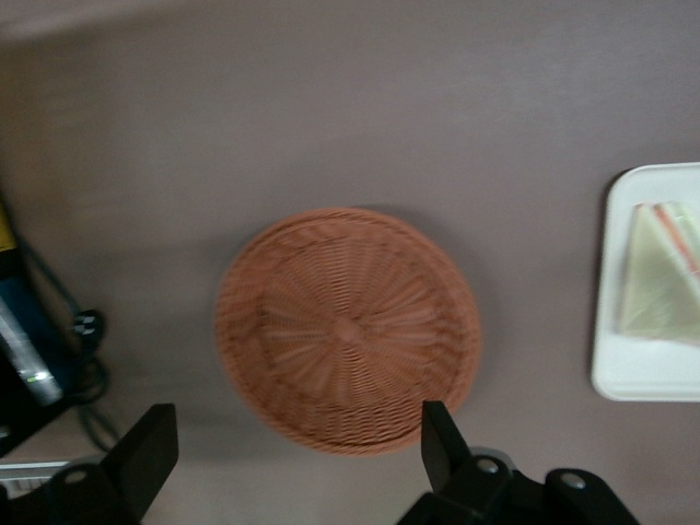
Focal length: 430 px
z offset the point at (242, 496) from the cream tray at pixel (646, 376): 13.1 centimeters
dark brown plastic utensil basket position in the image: not in frame
round reddish-brown wicker basket position in the image: (347, 329)
sandwich in view: yes
